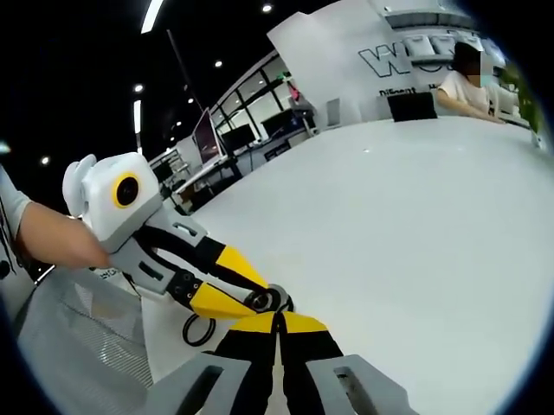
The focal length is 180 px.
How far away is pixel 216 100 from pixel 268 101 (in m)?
1.219

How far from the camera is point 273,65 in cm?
256.5

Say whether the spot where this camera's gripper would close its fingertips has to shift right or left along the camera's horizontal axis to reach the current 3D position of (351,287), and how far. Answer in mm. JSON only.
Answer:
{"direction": "right", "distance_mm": 55}

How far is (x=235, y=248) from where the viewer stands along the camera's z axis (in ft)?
0.879

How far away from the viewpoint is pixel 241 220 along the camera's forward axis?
351 mm

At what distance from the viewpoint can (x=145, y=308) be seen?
8.68 inches

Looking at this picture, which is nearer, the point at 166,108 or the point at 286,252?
the point at 286,252

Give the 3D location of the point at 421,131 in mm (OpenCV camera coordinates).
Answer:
(449, -277, 391)

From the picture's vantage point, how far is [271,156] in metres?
2.095

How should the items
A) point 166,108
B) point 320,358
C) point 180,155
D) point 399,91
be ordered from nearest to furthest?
point 320,358 → point 399,91 → point 166,108 → point 180,155

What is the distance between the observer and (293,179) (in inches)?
17.34

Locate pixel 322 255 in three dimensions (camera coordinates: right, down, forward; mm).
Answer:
(45, 37, 182)

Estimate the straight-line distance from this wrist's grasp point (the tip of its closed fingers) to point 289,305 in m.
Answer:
0.011

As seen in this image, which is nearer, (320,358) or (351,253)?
(320,358)

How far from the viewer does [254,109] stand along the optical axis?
3.516 metres

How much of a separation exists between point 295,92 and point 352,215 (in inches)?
95.96

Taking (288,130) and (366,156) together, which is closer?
(366,156)

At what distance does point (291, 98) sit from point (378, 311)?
103.32 inches

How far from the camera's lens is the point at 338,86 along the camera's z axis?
1731mm

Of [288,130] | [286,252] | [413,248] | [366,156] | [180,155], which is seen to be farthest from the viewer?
[180,155]

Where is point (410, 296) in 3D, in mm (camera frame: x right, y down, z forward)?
(97, 56, 100)

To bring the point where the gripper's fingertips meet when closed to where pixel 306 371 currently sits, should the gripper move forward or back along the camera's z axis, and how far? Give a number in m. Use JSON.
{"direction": "back", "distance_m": 0.078}

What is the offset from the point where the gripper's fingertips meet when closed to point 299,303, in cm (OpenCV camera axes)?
(1.4, 0.9, 1.7)

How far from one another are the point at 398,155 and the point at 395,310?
34.5cm

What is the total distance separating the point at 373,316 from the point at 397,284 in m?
0.032

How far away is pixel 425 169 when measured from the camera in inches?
8.81

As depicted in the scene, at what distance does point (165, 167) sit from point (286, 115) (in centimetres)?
241.2
